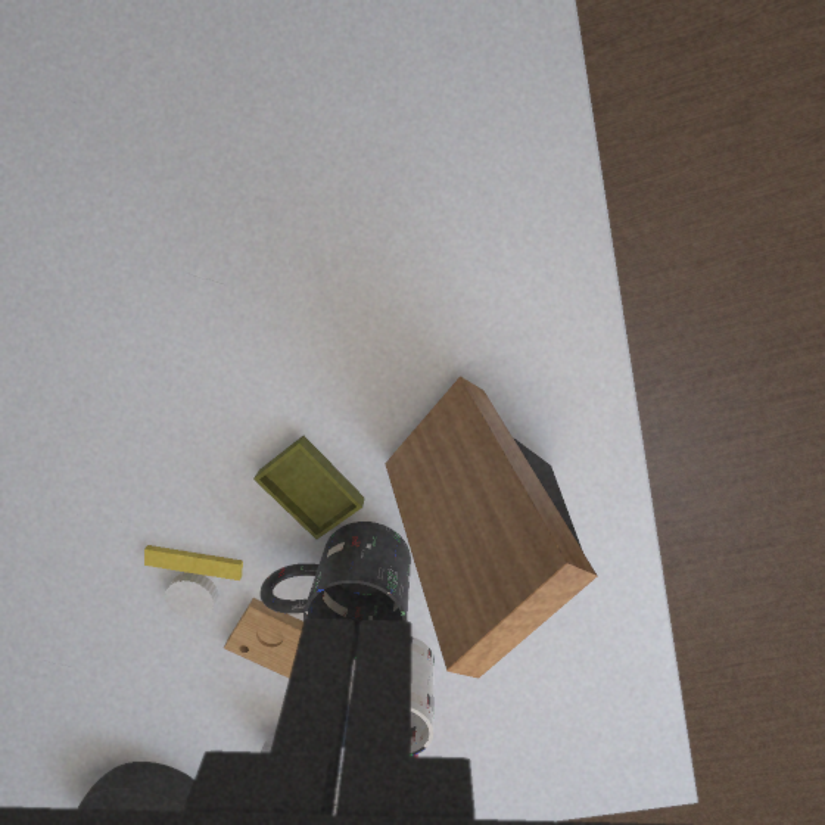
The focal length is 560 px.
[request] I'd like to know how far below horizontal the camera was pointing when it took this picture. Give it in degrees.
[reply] 67
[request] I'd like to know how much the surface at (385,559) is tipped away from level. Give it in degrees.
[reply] 89
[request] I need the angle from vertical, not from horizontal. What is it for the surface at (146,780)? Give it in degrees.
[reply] 8
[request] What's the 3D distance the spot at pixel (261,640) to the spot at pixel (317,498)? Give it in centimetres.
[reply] 16.1
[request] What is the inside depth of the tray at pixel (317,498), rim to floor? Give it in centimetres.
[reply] 1.1
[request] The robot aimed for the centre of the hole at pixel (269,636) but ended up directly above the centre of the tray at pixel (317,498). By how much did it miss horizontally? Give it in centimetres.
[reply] 16.0
